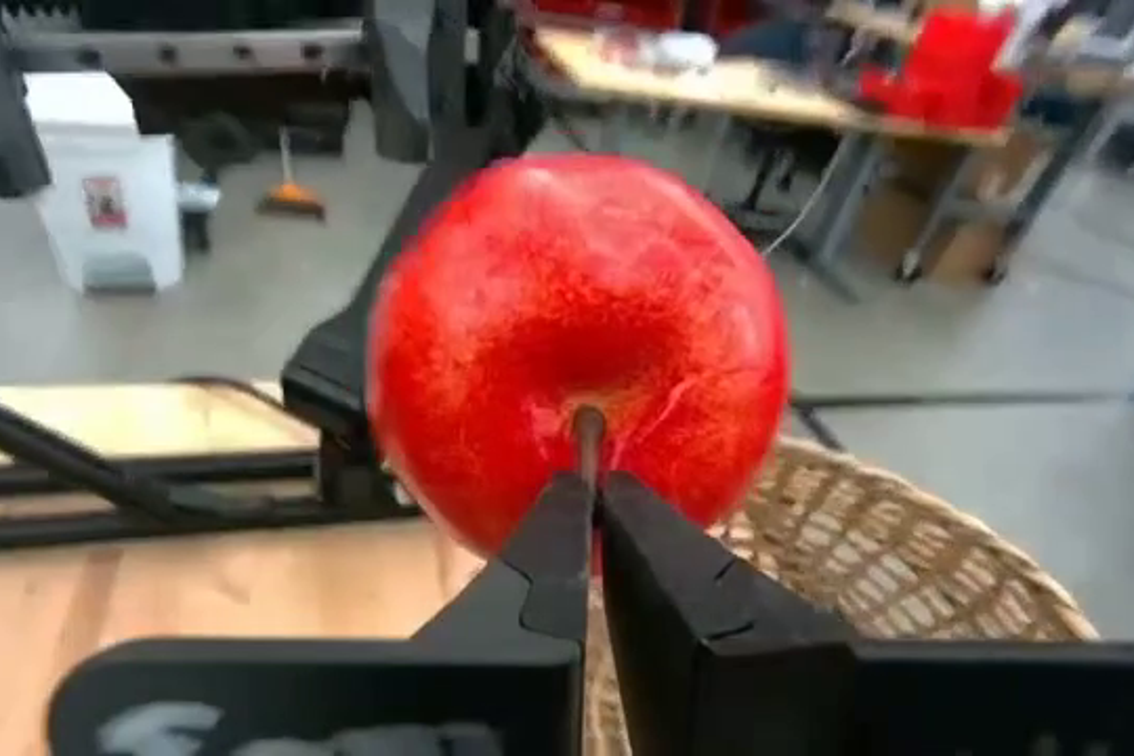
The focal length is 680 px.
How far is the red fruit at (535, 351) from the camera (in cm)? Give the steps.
Real size: about 7.8 cm
Edges: (368, 375), (782, 318)
Size in the image = sqrt((782 - 368)^2 + (375 - 318)^2) = 418 px
Depth = focal length * real size / size in the image = 680 * 7.8 / 418 = 12.7 cm
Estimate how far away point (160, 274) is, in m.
2.079
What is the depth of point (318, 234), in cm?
253.6
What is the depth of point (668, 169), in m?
3.387
